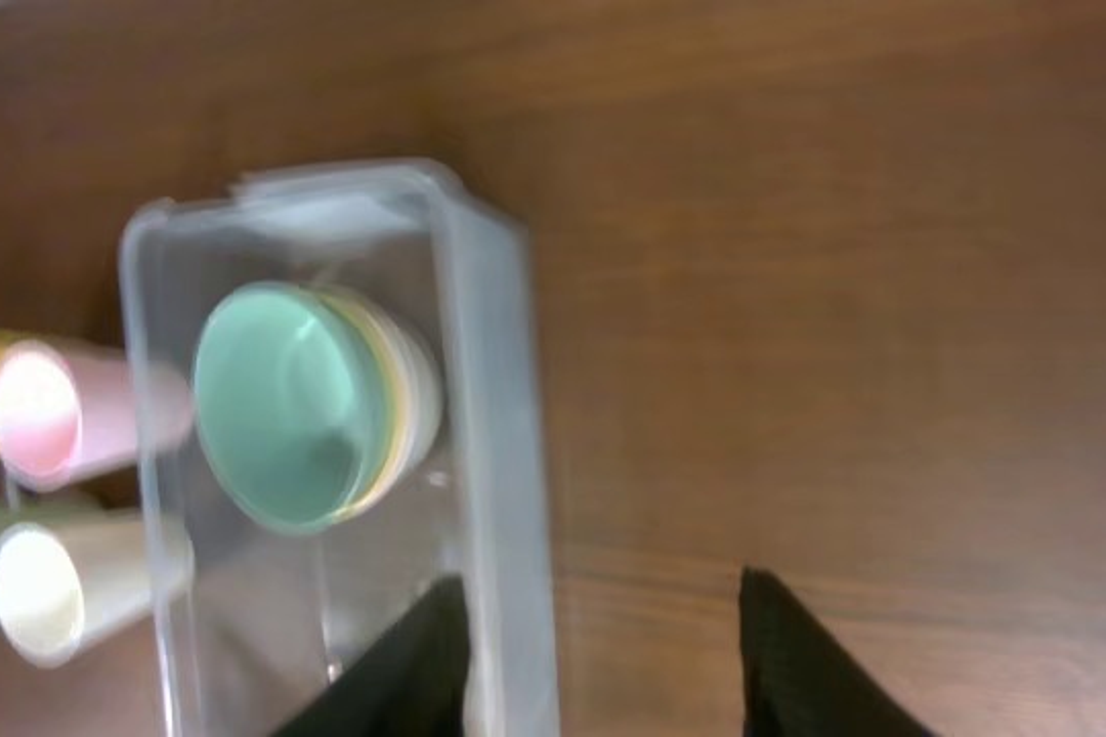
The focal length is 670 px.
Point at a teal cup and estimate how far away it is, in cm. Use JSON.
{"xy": [291, 387], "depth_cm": 38.5}
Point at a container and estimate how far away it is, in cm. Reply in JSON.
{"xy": [273, 613], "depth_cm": 40.1}
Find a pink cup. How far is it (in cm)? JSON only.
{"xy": [64, 422], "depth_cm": 38.4}
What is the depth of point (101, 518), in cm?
41.0
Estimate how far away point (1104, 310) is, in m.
0.275
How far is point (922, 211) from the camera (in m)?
0.296
